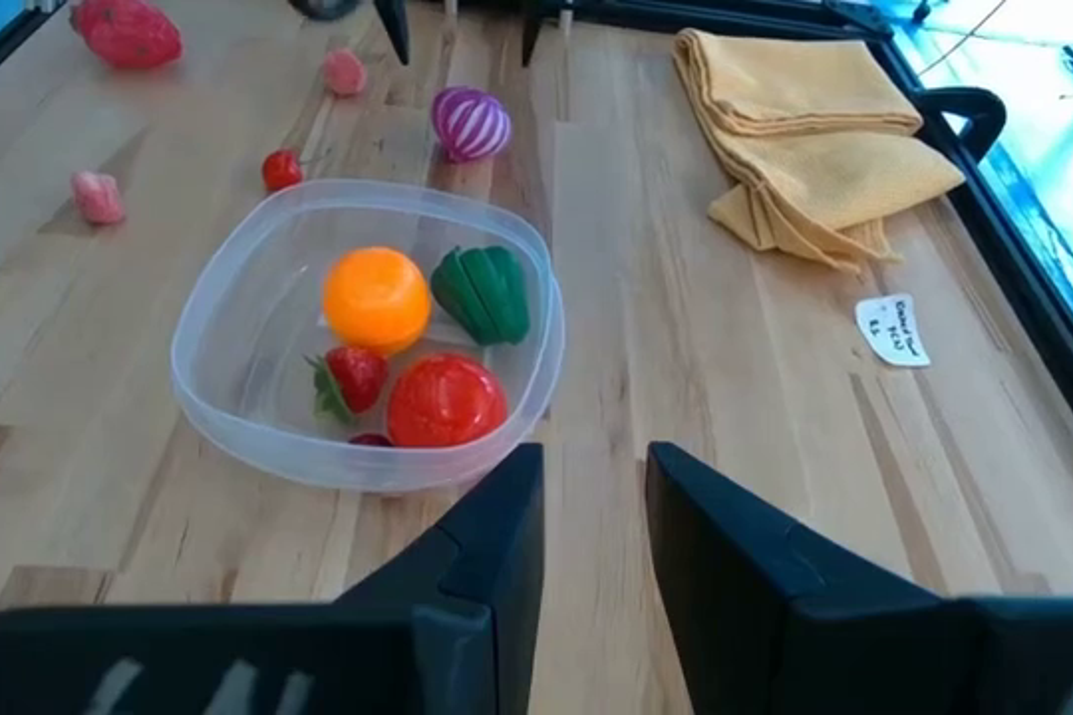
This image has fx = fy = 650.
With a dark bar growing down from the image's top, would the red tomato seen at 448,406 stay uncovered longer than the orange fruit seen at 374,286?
yes

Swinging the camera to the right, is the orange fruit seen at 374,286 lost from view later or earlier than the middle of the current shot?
earlier

